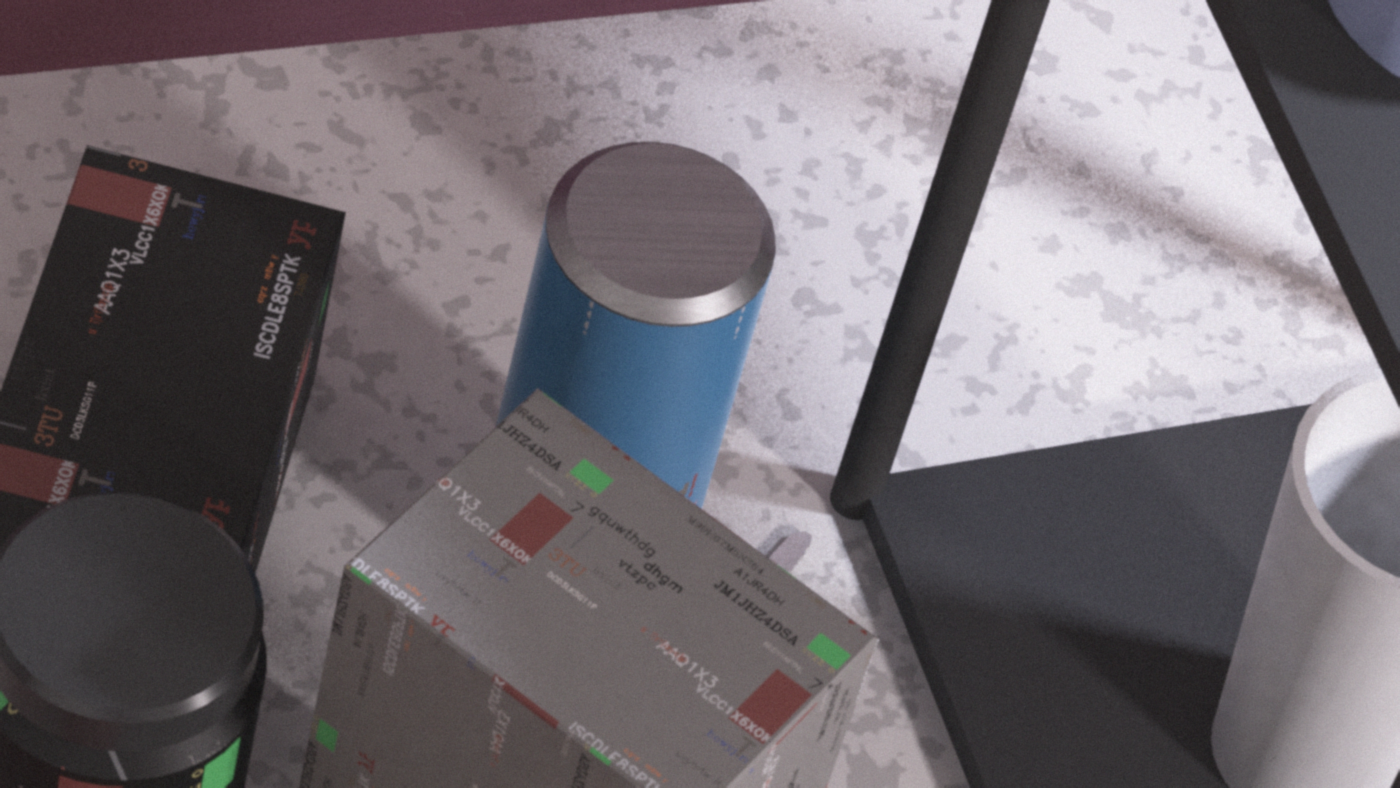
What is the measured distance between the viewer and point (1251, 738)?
1254 mm

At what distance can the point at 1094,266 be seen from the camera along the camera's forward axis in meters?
1.380

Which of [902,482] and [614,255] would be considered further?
[902,482]

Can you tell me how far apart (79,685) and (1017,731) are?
275 millimetres

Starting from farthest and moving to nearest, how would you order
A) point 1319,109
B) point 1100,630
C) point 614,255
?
point 1100,630 → point 614,255 → point 1319,109

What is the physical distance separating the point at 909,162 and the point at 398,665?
34.3 centimetres

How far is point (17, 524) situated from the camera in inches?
46.78

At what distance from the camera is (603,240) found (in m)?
1.182

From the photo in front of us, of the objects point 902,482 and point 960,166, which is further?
point 902,482

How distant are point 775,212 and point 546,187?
6.1cm

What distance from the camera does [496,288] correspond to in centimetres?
134.1

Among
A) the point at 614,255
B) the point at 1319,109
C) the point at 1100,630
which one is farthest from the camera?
the point at 1100,630

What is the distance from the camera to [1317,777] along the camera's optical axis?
1.249m

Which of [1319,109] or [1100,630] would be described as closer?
[1319,109]

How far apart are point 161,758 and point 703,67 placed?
0.353 m

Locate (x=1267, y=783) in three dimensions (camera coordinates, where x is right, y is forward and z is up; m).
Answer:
(0.136, 1.260, -0.094)

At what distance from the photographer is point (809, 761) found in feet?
3.635

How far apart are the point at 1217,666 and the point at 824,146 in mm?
188

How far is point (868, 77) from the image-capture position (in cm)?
140.6

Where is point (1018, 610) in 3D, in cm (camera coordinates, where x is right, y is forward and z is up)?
(7.9, 129.6, -5.3)

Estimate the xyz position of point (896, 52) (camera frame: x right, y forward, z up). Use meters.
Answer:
(0.053, 1.413, 0.092)

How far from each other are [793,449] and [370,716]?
0.793 ft

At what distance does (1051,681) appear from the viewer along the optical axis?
1285mm
